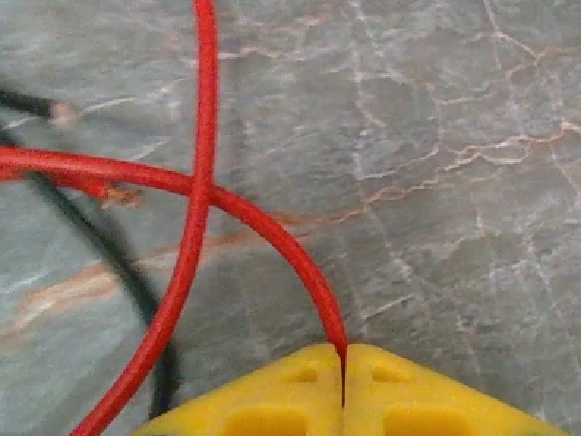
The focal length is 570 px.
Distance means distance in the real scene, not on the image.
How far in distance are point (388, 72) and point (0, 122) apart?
2.74 inches

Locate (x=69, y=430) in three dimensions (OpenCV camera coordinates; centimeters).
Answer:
(-3.8, 3.7, 10.8)

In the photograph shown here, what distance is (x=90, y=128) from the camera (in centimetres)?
10.4

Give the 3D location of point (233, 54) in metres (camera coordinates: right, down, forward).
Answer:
(-0.010, -0.029, 0.101)

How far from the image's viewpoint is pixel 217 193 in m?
0.099

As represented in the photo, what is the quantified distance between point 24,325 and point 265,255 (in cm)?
4.4

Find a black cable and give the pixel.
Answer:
(94, 239)

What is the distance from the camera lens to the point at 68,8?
4.08 inches

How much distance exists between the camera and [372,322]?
0.101 metres

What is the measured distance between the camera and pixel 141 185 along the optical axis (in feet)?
0.342

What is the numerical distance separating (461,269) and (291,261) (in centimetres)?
3.0

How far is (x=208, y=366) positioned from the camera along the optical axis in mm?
105

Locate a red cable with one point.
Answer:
(199, 34)

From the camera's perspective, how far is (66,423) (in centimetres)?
10.8

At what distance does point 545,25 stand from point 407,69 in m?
0.026

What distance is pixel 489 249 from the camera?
0.098m
